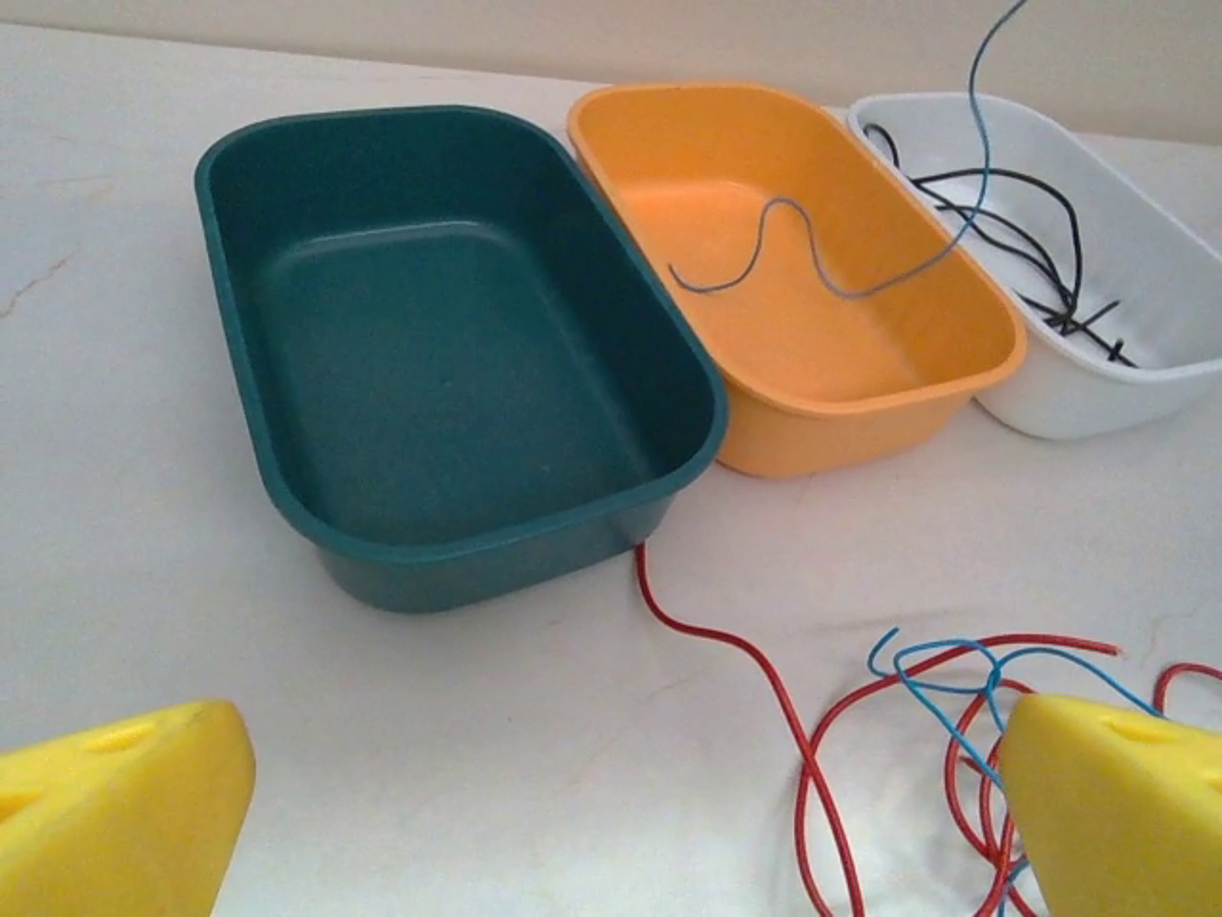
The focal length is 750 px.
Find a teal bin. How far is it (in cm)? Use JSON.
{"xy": [485, 402], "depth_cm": 33.9}
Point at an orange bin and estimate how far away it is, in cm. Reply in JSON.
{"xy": [837, 381], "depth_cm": 38.7}
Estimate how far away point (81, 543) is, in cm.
27.1
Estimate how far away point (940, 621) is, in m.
0.312
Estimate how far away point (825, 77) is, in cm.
57.9
